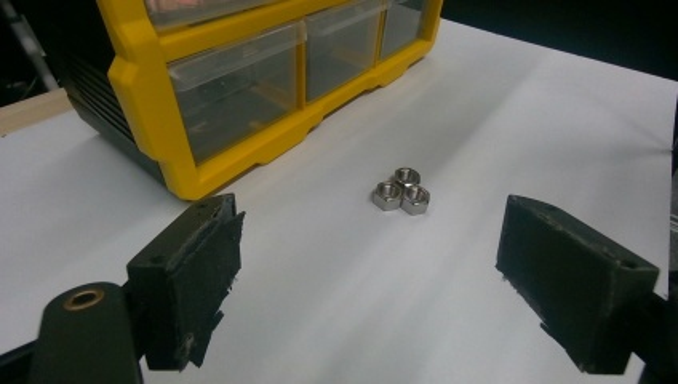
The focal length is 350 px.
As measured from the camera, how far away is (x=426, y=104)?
39.0cm

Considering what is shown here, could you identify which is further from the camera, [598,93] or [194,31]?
[598,93]

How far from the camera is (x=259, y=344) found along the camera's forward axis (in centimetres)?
19.5

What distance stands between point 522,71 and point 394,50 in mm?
187

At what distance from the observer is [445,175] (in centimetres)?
30.8

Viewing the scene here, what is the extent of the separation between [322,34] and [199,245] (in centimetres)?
24.7

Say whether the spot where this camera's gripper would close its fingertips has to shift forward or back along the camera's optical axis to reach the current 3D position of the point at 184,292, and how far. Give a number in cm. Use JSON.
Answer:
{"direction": "back", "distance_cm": 4.6}

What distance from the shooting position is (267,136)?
0.29 meters

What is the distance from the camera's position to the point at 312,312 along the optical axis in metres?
0.21

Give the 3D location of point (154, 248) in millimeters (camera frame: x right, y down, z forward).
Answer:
(-37, 11, 69)

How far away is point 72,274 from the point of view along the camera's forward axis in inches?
8.58

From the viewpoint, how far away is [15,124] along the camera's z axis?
328 millimetres

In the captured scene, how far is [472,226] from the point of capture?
0.880 ft

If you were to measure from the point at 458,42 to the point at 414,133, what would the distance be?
0.846ft

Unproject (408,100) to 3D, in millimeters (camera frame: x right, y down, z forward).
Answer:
(79, -105, 393)

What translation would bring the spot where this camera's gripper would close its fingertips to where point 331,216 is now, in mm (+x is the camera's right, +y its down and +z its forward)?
(-15, 11, 152)

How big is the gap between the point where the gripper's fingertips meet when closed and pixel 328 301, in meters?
0.12

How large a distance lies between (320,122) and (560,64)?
14.79 inches

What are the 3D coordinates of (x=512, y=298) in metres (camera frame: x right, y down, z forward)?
(0.113, 0.069, 0.226)

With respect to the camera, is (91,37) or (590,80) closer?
(91,37)

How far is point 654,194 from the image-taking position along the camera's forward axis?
0.31 metres

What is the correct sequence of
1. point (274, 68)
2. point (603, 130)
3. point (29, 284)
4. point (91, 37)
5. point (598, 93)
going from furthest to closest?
1. point (598, 93)
2. point (603, 130)
3. point (274, 68)
4. point (29, 284)
5. point (91, 37)

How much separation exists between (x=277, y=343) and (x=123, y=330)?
0.16m

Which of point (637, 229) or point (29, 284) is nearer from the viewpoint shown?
point (29, 284)

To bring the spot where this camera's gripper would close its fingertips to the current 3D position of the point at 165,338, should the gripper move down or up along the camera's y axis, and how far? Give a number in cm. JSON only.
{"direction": "down", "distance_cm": 2.0}

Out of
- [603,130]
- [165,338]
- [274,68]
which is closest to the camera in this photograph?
[165,338]

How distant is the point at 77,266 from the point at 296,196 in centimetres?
15.3
